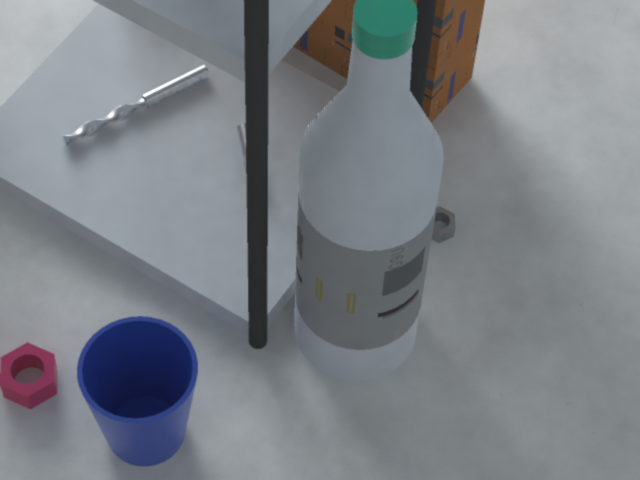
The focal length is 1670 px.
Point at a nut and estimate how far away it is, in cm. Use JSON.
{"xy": [25, 361], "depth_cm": 100.6}
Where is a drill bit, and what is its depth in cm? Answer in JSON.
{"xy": [141, 102], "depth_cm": 109.3}
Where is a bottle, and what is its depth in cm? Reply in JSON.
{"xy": [366, 206], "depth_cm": 85.6}
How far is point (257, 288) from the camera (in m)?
0.963
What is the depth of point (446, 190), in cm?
109.2
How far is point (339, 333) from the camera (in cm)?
96.9
